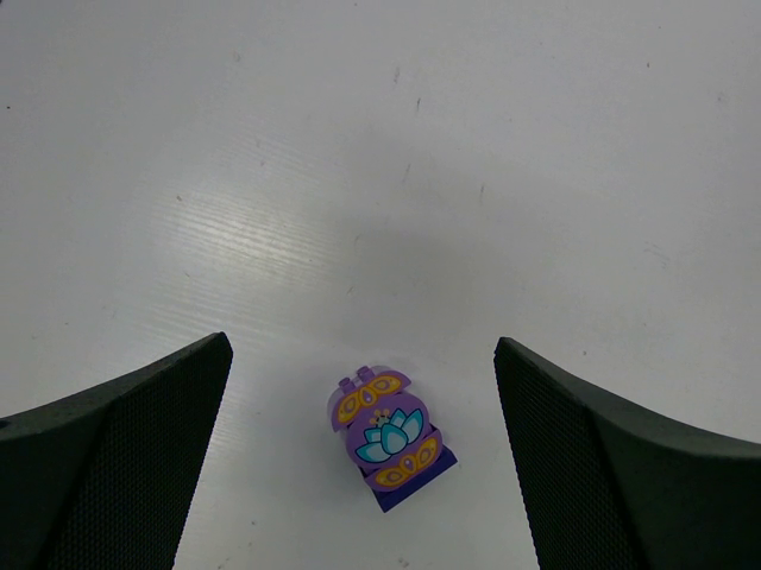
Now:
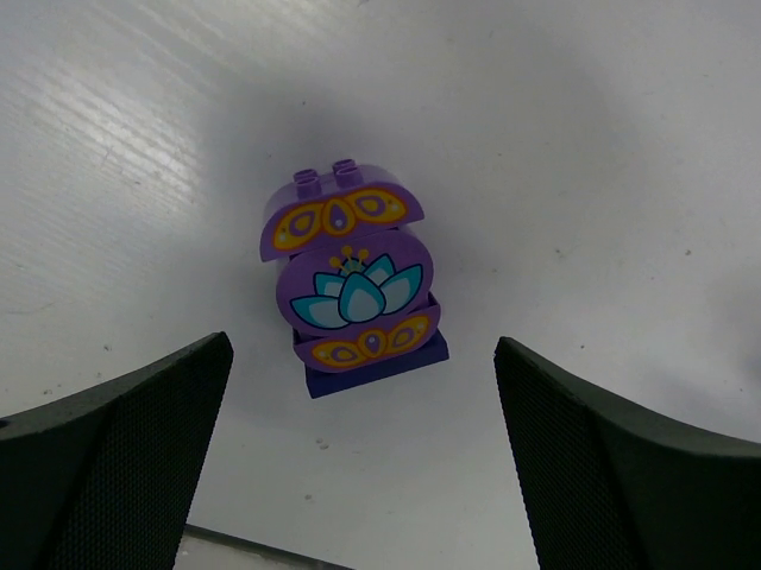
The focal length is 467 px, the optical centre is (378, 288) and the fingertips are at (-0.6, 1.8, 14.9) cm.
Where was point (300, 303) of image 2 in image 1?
[360, 450]
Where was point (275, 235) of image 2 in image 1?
[338, 415]
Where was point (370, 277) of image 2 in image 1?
[394, 423]
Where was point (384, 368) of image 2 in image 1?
[421, 479]
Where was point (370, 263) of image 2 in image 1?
[391, 415]
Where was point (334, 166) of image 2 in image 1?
[357, 372]
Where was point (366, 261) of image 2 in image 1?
[389, 415]
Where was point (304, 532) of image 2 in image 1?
out of view
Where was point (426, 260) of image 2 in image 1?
[421, 405]
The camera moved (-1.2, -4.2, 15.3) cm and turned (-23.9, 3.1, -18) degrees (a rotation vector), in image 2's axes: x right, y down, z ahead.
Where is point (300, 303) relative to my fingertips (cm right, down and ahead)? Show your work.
Match in image 1: (360, 450)
Lens distortion: small
With the camera's turn undone = (360, 450) rotated by (23.9, -3.1, 18) degrees = (319, 236)
Disparity in y = 236 - 303 = -67 px
Pixels from centre = 236 - 288 = -52 px
Depth = (focal length · move down - pixels from centre · move ahead) / disparity = (467 · (-4.2) - (-52) · 15.3) / (-67) = (-1961.4 - (-795.6)) / (-67) = -1165.8 / (-67) = 17.4 cm
Right of the camera = (x - centre x) · depth / focal length = (300 - 378) · 17.4 / 467 = -2.9 cm
Down from the camera = (y - centre y) · depth / focal length = (303 - 288) · 17.4 / 467 = 0.6 cm
Offset = (right, down, depth) - fingertips = (-2.9, 0.6, 17.4) - (-0.6, 1.8, 14.9) = (-2.3, -1.2, 2.5) cm
Would closing now pinch that exact spot? no
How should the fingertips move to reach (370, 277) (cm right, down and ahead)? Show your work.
Match in image 1: (394, 423)
Lens distortion: small
With the camera's turn undone = (394, 423) rotated by (23.9, -3.1, 18) degrees = (358, 222)
Disparity in y = 222 - 277 = -55 px
Pixels from centre = 222 - 288 = -66 px
Depth = (focal length · move down - pixels from centre · move ahead) / disparity = (467 · (-4.2) - (-66) · 15.3) / (-55) = (-1961.4 - (-1009.8)) / (-55) = -951.6 / (-55) = 17.3 cm
Right of the camera = (x - centre x) · depth / focal length = (370 - 378) · 17.3 / 467 = -0.3 cm
Down from the camera = (y - centre y) · depth / focal length = (277 - 288) · 17.3 / 467 = -0.4 cm
Offset = (right, down, depth) - fingertips = (-0.3, -0.4, 17.3) - (-0.6, 1.8, 14.9) = (0.3, -2.2, 2.4) cm
Would closing now pinch that exact spot? no
